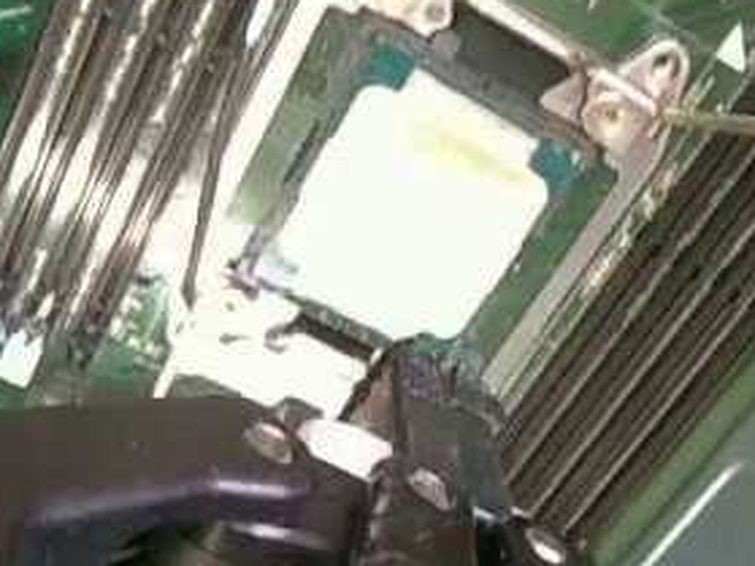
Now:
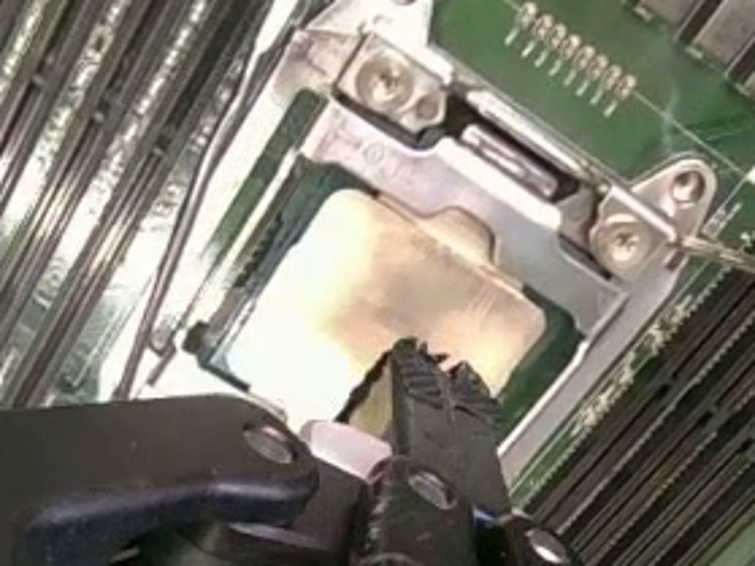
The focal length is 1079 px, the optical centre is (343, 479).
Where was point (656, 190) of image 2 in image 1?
[638, 72]
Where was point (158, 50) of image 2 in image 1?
out of view
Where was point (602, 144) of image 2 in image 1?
[588, 33]
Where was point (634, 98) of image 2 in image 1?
out of view
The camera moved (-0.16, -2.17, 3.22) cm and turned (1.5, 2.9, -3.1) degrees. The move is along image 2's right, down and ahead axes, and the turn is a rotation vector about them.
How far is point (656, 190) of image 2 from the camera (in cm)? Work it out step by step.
In image 1: (638, 72)
Lens distortion: small
Without the rotation = (638, 72) rotated by (-1.5, -2.9, 3.1) degrees = (598, 124)
Parallax in y = 124 - 190 = -66 px
Pixels from centre = 124 - 479 = -355 px
Depth = (focal length × move down - pixels from centre × move ahead) / parallax = (1079 × (-2.17) - (-355) × 3.22) / (-66) = (-2341.43 - (-1143.1)) / (-66) = -1198.33 / (-66) = 18.2 cm
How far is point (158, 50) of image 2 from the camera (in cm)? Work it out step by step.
In image 1: out of view, so can't triangulate
Depth by eye ≈ 16.1 cm
